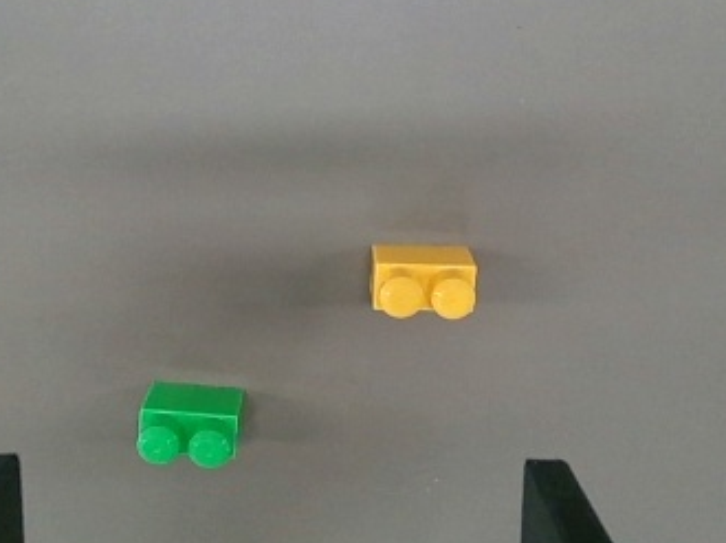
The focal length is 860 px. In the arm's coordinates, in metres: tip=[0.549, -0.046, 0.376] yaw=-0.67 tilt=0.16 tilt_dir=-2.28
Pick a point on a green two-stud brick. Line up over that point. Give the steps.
Green two-stud brick: pixel (188, 420)
Spot straight below the gripper: (317, 106)
Gap right in the picture: about -0.085 m
Gap up in the picture: about -0.195 m
Picture right, in the arm's axes = (cos(yaw), sin(yaw)) = (cos(-0.67), sin(-0.67)) = (0.784, -0.621)
Picture up, in the arm's axes = (-sin(yaw), cos(yaw)) = (0.621, 0.784)
Move = gap right * picture right + gap up * picture up = -0.085 * (0.784, -0.621) + (-0.195) * (0.621, 0.784) = (-0.188, -0.100) m
New position = tip + move = (0.549, -0.046) + (-0.188, -0.100) = (0.361, -0.146) m
Distance to move = sqrt((-0.188)^2 + (-0.100)^2) = 0.213 m
Lined up before moving (within 0.02 m)? 0.213 >= 0.02, so no
